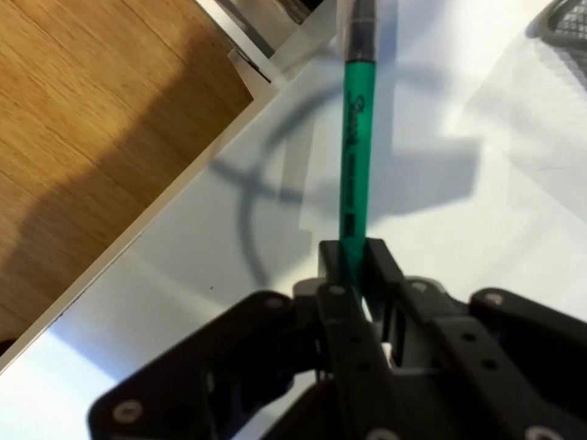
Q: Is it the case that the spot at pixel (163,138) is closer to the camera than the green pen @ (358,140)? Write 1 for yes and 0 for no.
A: 0
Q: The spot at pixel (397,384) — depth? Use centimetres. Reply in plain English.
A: In camera coordinates, the spot at pixel (397,384) has a depth of 9.1 centimetres.
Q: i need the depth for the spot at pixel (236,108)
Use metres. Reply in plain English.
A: The camera is separated from the spot at pixel (236,108) by 0.901 metres.
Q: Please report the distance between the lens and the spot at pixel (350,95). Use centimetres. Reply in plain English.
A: The estimated depth of the spot at pixel (350,95) from the camera is 15.4 centimetres.
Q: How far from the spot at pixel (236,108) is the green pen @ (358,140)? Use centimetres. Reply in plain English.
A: A string stretched from the green pen @ (358,140) to the spot at pixel (236,108) would measure 78.2 centimetres.
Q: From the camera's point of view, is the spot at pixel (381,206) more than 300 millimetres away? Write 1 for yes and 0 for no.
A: 0
